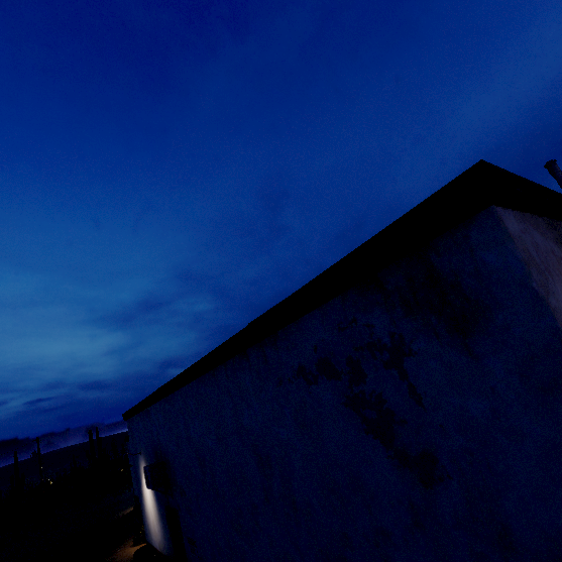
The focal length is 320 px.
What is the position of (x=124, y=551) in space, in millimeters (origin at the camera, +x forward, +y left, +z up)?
(12649, 6302, -10969)

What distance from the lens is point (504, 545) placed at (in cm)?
203

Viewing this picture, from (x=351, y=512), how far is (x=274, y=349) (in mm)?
1881

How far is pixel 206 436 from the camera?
5.95m

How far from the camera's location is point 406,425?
8.48ft

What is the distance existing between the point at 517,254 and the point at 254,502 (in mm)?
4756

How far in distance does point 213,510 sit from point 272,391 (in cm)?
359

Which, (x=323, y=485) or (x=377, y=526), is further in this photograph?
(x=323, y=485)

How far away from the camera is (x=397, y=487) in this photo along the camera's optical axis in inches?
105

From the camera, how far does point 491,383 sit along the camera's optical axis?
2.07 meters

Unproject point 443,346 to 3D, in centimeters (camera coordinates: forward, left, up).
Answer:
(232, -119, -49)

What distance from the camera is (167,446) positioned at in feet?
26.1

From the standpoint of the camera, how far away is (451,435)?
7.51 ft

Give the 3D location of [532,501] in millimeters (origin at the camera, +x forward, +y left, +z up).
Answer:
(1902, -1560, -1377)

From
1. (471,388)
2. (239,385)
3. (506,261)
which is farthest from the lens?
(239,385)

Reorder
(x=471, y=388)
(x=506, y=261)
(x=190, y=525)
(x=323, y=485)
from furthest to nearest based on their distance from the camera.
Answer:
(x=190, y=525) > (x=323, y=485) > (x=471, y=388) > (x=506, y=261)

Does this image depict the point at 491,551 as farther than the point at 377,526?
No

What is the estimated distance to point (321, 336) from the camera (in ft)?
11.0

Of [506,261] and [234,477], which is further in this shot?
[234,477]

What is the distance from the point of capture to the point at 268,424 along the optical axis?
4.23 meters

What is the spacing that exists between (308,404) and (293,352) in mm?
596

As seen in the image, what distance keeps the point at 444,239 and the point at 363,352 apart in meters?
1.20

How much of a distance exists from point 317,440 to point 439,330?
1955 mm
